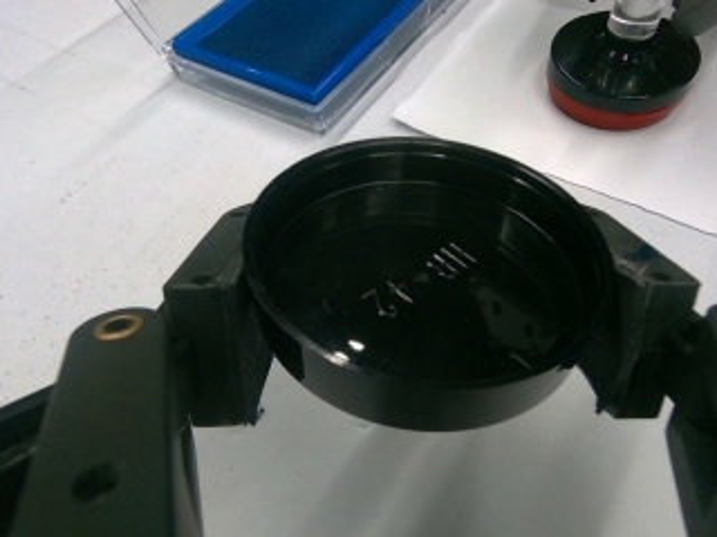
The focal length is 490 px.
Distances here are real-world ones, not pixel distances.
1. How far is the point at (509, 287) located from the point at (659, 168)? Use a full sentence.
Measured point to point, the point at (509, 287) and the point at (659, 168) are 12.3 centimeters apart.
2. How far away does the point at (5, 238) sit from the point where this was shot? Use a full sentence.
The estimated depth of the point at (5, 238) from the camera is 18.9 centimeters.
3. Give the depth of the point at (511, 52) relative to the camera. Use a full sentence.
Along the camera's viewing axis, the point at (511, 52) is 20.9 centimeters out.
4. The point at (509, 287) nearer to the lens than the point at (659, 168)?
yep
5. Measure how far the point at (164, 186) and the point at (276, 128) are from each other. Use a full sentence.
In the real scene, the point at (164, 186) and the point at (276, 128) are separated by 5.0 centimeters, point to point.
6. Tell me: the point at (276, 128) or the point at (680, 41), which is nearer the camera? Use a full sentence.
In the comparison between the point at (276, 128) and the point at (680, 41), the closer to the camera is the point at (680, 41).
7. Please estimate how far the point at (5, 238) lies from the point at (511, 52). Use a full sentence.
The point at (5, 238) and the point at (511, 52) sit about 21.7 centimeters from each other.
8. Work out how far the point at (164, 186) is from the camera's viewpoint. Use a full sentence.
The camera sees the point at (164, 186) at a depth of 19.3 centimeters.
